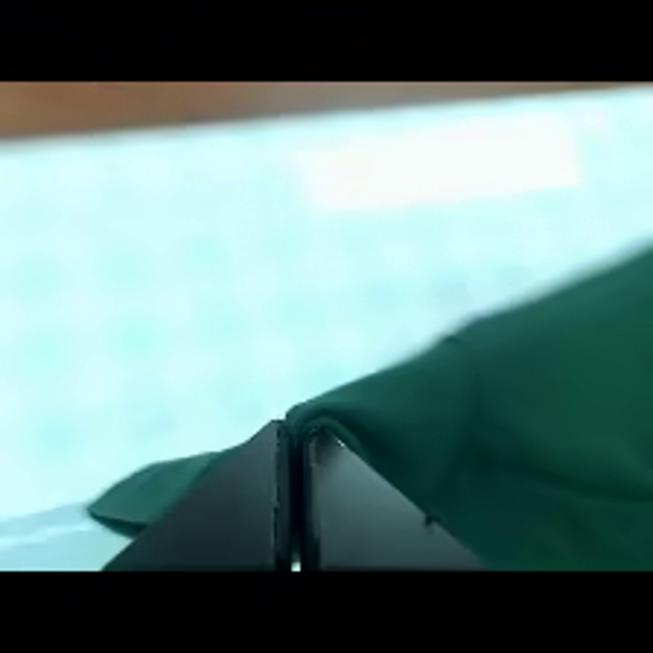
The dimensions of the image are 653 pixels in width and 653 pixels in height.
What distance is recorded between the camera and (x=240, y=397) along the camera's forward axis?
0.610 m

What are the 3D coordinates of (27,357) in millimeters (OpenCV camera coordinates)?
(-233, 17, 590)

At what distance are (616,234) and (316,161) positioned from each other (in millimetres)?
342

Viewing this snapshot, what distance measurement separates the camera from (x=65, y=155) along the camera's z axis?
686 mm

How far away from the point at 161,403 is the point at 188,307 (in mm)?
97

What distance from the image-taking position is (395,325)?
673 mm

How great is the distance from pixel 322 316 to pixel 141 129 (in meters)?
0.271

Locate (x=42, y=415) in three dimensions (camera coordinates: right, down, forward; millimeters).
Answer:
(-213, 64, 570)

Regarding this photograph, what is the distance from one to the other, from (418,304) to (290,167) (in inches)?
7.79

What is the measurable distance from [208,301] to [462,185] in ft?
1.039

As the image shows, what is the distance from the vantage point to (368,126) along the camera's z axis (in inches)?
30.60

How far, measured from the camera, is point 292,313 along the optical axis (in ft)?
2.159

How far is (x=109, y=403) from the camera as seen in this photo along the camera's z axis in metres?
0.585

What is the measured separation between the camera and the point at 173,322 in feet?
2.066

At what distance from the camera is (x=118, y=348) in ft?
1.997

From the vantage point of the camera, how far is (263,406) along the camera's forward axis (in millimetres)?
610

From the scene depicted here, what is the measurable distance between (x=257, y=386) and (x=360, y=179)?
0.871 ft

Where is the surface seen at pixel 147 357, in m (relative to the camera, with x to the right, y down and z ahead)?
(-0.136, 0.017, 0.610)
